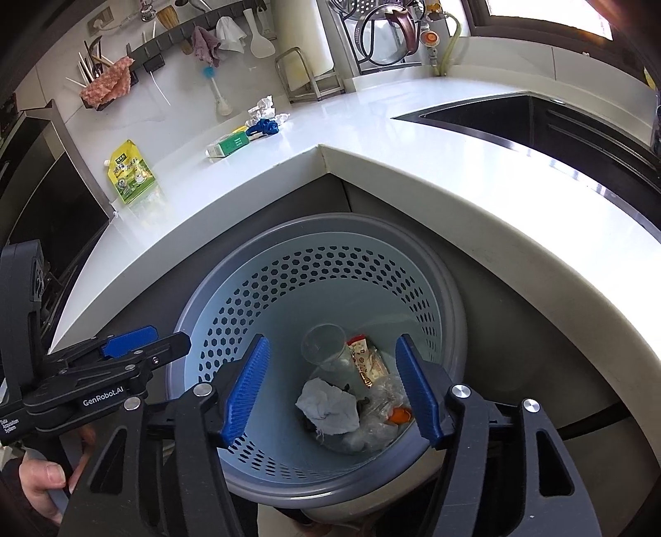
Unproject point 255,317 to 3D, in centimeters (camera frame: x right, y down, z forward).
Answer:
(-9.9, 4.7, 31.9)

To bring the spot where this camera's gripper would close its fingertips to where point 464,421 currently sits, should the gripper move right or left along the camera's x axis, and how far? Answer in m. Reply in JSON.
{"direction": "right", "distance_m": 0.036}

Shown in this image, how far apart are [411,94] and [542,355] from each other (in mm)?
446

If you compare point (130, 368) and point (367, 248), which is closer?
point (130, 368)

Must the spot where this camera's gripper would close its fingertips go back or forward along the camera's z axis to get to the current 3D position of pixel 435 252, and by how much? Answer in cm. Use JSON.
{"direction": "forward", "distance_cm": 5.8}

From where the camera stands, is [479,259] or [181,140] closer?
[479,259]

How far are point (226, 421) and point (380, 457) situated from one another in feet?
0.30

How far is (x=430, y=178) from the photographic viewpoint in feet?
0.46

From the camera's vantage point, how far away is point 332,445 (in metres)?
0.32

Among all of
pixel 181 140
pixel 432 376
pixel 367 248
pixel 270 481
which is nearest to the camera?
pixel 432 376

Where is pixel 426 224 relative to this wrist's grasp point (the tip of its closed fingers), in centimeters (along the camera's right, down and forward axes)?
(6.4, -7.6, 3.6)

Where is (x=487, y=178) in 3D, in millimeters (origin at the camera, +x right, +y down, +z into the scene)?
(96, -64, 126)

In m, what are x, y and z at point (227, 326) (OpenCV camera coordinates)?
(-0.126, 0.054, 0.286)

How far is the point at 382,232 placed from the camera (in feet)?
0.74

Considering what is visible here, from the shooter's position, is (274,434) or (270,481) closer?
(270,481)

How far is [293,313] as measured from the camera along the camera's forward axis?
0.35 m

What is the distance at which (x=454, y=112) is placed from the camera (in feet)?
0.83

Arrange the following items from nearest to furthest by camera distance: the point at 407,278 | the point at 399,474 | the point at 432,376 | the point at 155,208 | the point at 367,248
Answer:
the point at 432,376
the point at 399,474
the point at 407,278
the point at 367,248
the point at 155,208

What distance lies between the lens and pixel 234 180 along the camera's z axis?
247 mm

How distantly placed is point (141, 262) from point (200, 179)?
0.538 ft

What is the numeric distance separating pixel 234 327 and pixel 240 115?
26.61 inches

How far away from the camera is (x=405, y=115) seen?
0.822 feet

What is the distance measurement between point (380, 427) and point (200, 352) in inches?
9.90

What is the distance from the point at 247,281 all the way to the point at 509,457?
29.4 cm

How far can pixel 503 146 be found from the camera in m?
0.15

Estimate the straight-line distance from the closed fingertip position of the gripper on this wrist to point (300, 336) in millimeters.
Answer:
259

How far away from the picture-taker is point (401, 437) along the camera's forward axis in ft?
0.38
